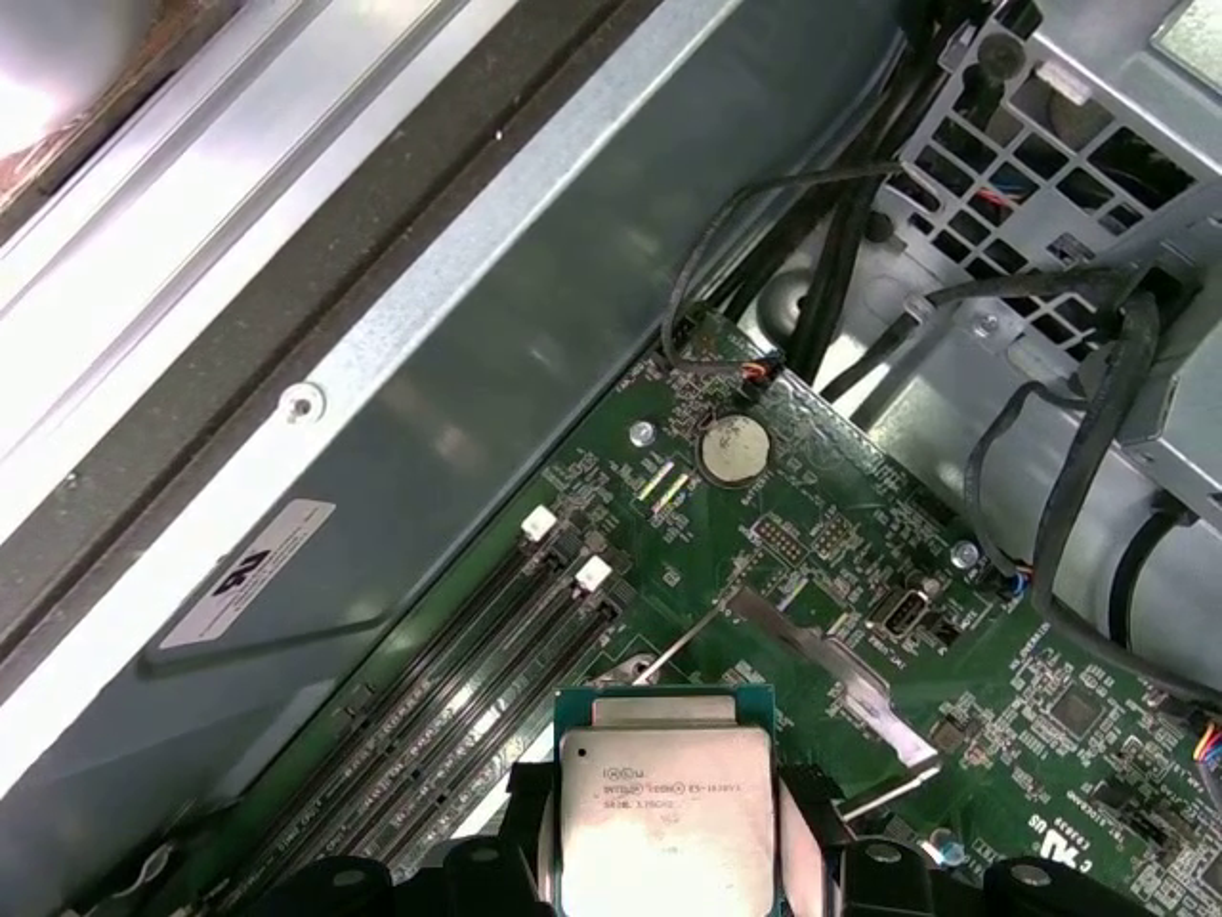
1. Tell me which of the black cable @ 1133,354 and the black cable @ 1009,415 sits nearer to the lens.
That's the black cable @ 1133,354.
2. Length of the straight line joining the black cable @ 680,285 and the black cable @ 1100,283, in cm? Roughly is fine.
11 cm
